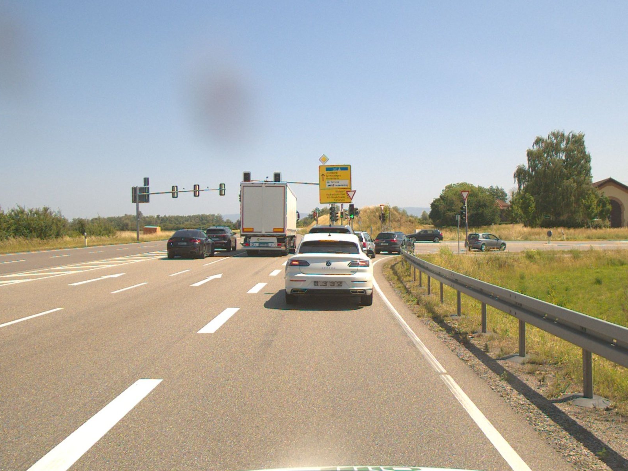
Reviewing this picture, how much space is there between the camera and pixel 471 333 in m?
9.72

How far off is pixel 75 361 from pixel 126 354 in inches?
25.0

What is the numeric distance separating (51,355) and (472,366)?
16.6 feet

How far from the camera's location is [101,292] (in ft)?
51.8

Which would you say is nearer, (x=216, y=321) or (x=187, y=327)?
(x=187, y=327)

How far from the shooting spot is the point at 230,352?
801 centimetres

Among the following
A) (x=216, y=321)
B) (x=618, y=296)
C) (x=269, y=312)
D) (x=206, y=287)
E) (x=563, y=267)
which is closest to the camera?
(x=216, y=321)

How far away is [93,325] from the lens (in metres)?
10.3

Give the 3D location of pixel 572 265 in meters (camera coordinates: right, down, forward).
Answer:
(18.51, 2.05, 44.80)

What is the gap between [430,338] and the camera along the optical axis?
350 inches

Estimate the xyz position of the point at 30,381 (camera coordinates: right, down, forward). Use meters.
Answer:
(-2.87, 1.41, 6.53)

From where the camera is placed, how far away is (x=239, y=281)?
19.0m

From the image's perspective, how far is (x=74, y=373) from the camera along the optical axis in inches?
270

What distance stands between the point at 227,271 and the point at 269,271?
153 centimetres

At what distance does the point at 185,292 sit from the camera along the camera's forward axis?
1563 centimetres

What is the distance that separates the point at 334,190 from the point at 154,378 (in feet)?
150

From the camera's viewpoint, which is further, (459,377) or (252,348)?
(252,348)

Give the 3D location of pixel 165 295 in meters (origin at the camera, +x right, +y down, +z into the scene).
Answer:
(-3.46, 1.34, 14.91)

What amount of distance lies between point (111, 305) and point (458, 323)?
700cm

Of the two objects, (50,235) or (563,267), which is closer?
(563,267)

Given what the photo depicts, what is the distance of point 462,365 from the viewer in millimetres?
7225

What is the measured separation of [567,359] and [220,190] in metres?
69.2

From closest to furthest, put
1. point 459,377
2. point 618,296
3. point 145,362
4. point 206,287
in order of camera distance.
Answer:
point 459,377, point 145,362, point 206,287, point 618,296
